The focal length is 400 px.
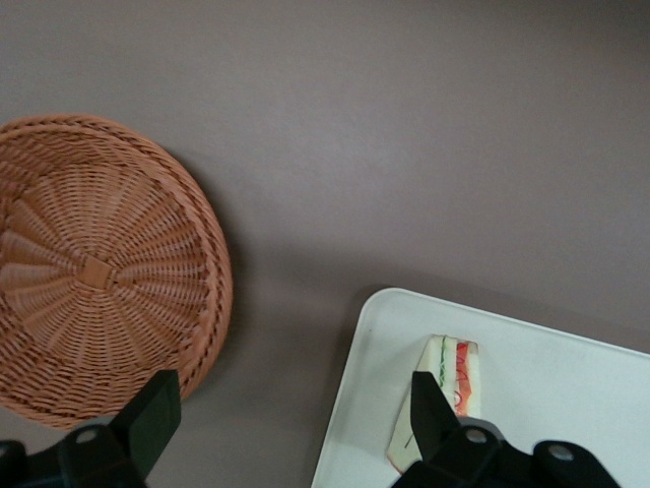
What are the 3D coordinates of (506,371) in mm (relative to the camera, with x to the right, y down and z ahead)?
(183, 125, 402)

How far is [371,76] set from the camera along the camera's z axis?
374mm

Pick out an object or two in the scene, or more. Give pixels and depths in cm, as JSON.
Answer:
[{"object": "basket", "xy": [96, 269], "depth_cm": 39.2}]

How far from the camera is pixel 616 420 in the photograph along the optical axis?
40.4 centimetres

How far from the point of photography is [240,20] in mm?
373

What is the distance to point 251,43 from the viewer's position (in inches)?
14.78

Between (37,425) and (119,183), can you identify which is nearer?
(119,183)

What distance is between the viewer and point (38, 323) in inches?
15.93

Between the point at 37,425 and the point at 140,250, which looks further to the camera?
the point at 37,425

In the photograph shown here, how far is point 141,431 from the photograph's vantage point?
0.385 feet

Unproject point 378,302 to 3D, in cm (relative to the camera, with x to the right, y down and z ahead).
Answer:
(5.1, 5.3, 39.7)

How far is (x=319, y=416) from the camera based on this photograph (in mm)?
418

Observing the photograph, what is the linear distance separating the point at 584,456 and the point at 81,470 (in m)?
0.118

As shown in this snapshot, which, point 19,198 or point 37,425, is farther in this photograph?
point 37,425

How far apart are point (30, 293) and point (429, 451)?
1.433 feet

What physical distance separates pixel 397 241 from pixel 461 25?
0.210m

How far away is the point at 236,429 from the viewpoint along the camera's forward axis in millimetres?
424

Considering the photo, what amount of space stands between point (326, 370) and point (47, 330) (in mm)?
292
